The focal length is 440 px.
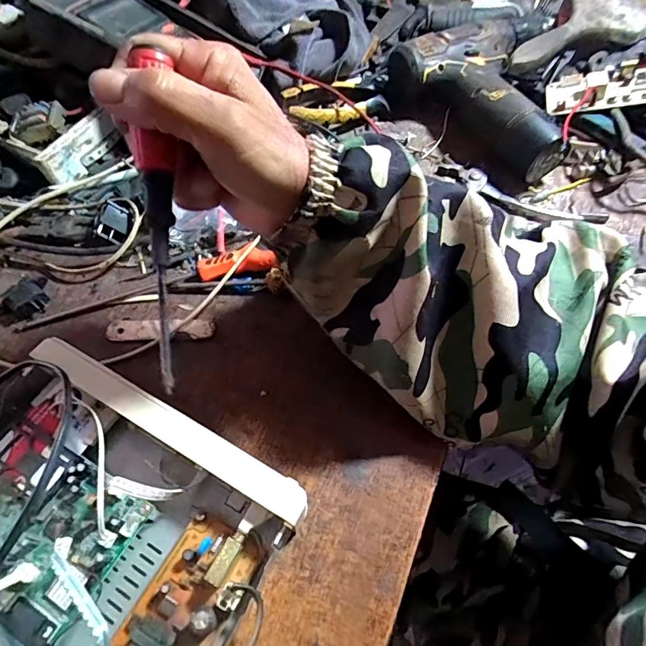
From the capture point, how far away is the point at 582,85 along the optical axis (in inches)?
17.29

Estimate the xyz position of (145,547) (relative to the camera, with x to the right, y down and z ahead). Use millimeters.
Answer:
(-114, 144, 280)

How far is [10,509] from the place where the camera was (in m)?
0.283

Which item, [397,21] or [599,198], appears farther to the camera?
[397,21]

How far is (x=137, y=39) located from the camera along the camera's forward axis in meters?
0.211

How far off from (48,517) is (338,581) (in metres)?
0.190

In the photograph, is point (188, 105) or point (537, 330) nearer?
point (188, 105)

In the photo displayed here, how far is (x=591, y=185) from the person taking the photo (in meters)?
0.410

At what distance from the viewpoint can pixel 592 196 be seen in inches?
16.00

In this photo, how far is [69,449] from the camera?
300mm

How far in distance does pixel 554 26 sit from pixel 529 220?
0.834 feet

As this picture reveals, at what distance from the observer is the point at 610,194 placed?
15.86 inches

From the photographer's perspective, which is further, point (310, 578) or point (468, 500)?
point (468, 500)

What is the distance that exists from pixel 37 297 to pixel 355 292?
0.923 feet

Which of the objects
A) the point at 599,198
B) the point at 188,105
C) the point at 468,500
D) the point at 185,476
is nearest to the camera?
the point at 188,105

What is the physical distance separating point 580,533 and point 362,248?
44.1cm

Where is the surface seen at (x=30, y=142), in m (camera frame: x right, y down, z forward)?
(-0.300, -0.185, 0.446)

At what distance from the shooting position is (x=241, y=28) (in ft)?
1.464

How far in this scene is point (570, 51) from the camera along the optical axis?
0.468 m

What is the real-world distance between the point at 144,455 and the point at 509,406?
247 millimetres

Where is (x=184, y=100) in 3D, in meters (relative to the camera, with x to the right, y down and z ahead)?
(-0.060, -0.096, 0.187)

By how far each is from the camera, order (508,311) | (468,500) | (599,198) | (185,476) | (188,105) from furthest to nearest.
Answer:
(468,500)
(599,198)
(185,476)
(508,311)
(188,105)

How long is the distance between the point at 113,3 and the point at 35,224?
0.243 m
